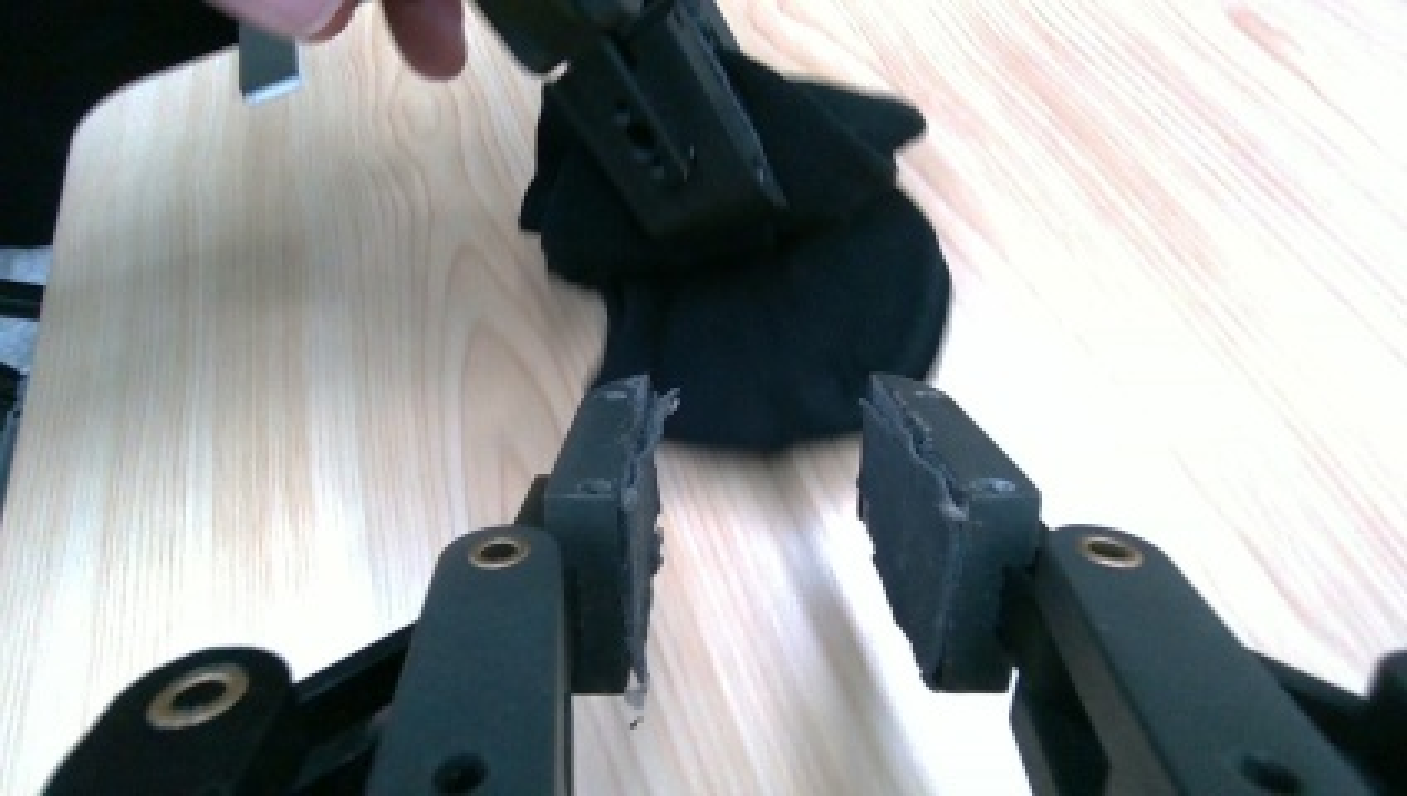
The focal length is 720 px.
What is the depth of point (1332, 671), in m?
0.120
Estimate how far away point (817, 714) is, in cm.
12.8
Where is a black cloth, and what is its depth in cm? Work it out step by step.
Pixel: (764, 310)
Edges: (595, 288), (918, 211)
Apparent size = sqrt((918 - 595)^2 + (288 - 211)^2) = 332 px
True size: about 8.1 cm
Distance = focal length * true size / apparent size = 720 * 8.1 / 332 = 17.6 cm
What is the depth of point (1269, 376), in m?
0.146
